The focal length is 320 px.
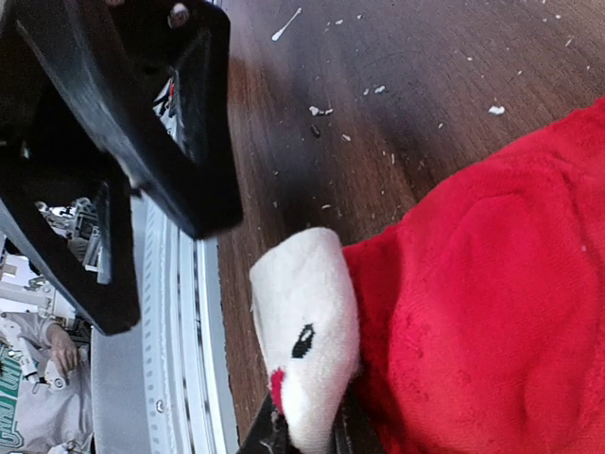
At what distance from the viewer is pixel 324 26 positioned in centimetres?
15.5

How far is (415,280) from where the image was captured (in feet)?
0.23

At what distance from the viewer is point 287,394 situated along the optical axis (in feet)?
0.22

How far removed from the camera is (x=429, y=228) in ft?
0.23

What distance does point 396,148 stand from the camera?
104mm

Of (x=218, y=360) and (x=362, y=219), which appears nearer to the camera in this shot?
(x=362, y=219)

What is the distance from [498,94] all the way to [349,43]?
0.08 metres

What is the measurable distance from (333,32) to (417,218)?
0.404ft

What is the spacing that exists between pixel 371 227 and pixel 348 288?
0.03 m

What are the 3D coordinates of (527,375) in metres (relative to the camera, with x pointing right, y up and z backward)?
(0.044, -0.030, -0.049)

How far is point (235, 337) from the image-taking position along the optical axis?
0.15 metres

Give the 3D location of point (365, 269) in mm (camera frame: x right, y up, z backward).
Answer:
(15, -11, -82)

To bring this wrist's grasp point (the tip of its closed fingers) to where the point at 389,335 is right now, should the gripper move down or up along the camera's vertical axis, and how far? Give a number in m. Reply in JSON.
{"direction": "up", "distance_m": 0.028}

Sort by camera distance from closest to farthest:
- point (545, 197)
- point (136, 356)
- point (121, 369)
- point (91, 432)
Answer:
point (545, 197)
point (136, 356)
point (121, 369)
point (91, 432)

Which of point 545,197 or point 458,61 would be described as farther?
point 458,61

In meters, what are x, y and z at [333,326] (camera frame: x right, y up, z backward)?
(0.006, -0.024, -0.072)

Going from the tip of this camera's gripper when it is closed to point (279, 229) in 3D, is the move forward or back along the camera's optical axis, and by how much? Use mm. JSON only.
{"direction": "forward", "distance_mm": 49}

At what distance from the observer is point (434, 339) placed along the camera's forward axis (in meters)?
0.06

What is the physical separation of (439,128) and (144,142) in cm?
8.4

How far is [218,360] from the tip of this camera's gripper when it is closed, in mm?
85

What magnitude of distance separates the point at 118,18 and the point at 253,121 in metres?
0.13

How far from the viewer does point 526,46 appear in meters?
0.07

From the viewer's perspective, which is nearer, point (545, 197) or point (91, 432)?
point (545, 197)

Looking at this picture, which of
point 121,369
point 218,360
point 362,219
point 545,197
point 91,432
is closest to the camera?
point 545,197

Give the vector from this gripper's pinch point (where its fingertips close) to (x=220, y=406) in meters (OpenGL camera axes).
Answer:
(-0.046, -0.040, -0.054)

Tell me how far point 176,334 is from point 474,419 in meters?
0.19

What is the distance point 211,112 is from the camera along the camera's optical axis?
0.235 ft
